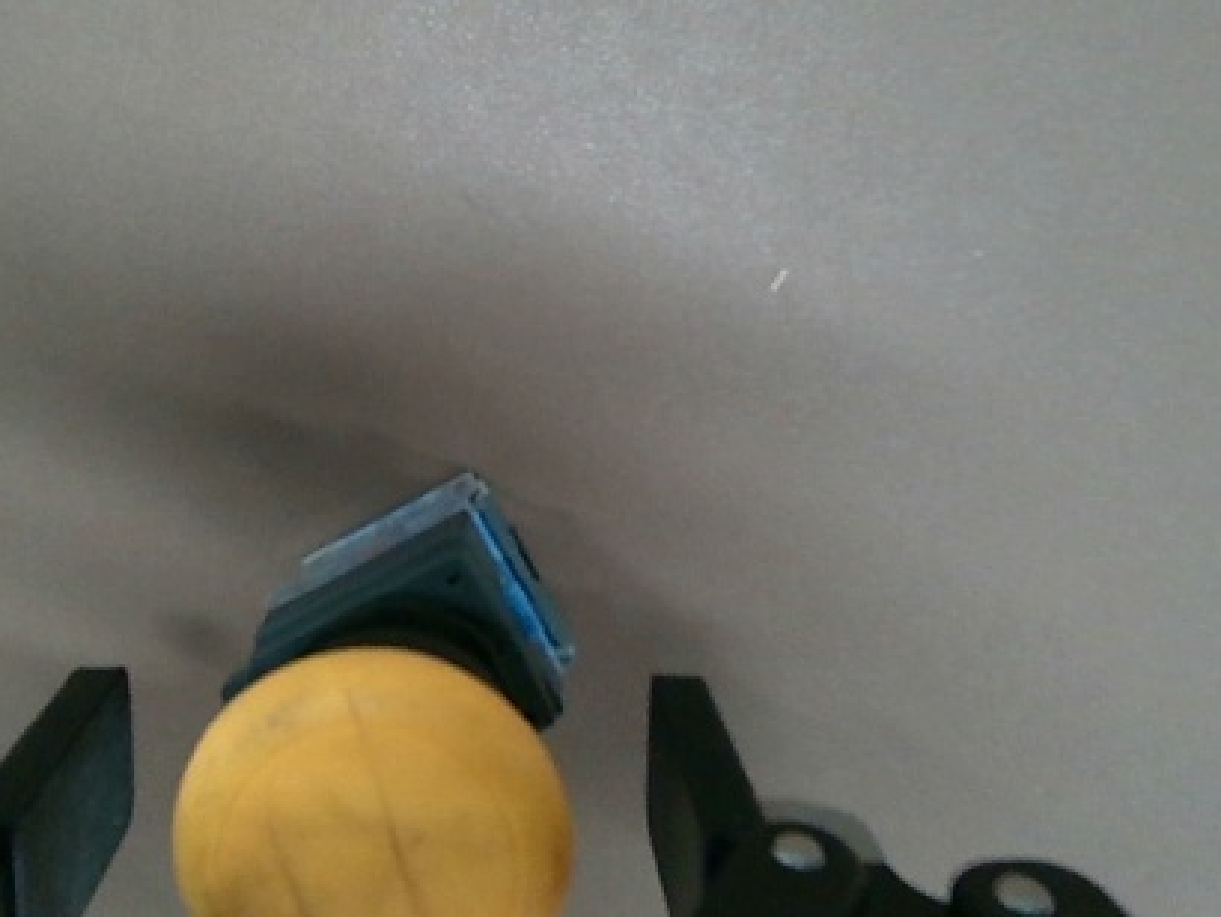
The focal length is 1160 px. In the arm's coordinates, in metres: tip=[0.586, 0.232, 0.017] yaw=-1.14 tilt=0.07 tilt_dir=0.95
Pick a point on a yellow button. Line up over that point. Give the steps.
Yellow button: pixel (373, 835)
Spot straight below the gripper: (399, 724)
Offset right in the image: about 0.003 m
Offset up in the image: about 0.013 m, after correcting for the viewing angle (in raw pixels, the point is below the landing spot)
Image right, in the arm's axes = (cos(yaw), sin(yaw)) = (cos(-1.14), sin(-1.14)) = (0.418, -0.909)
Image up, in the arm's axes = (-sin(yaw), cos(yaw)) = (0.909, 0.418)
Move = offset right * image right + offset up * image up = 0.003 * (0.418, -0.909) + 0.013 * (0.909, 0.418) = (0.013, 0.003) m
Goal = tip + move = (0.586, 0.232) + (0.013, 0.003) = (0.599, 0.235) m
Length of the move = sqrt(0.013^2 + 0.003^2) = 0.013 m
Lined up to begin with (within 0.02 m)? 0.013 < 0.02, so yes
